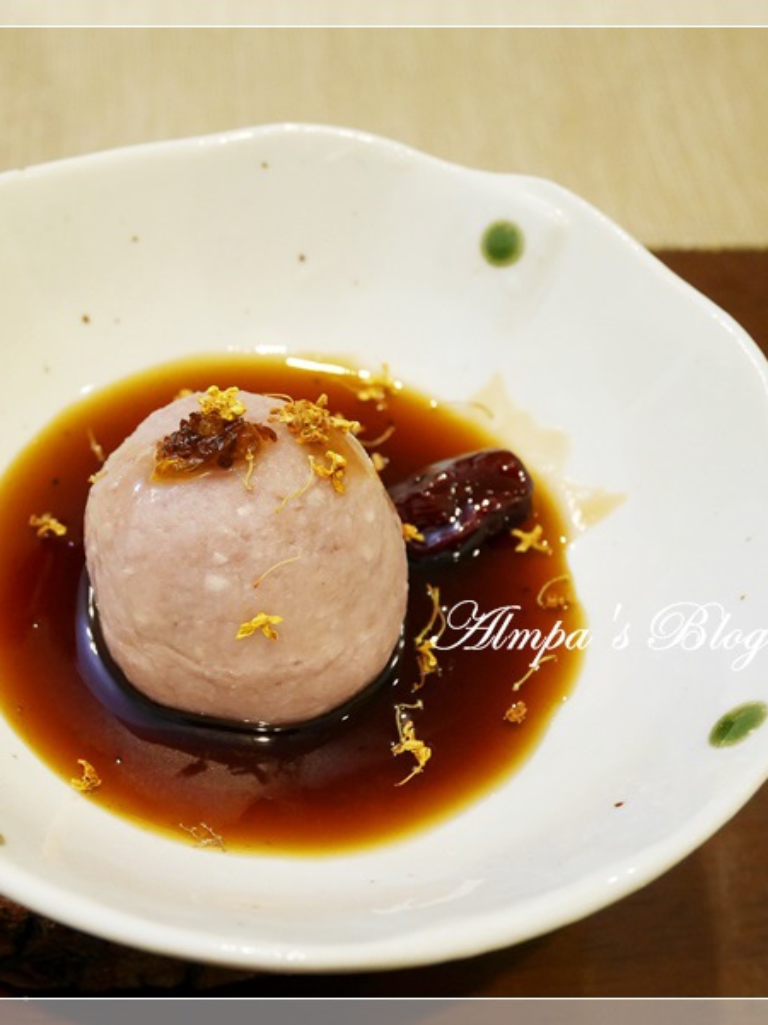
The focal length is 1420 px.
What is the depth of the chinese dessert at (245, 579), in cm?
19.0
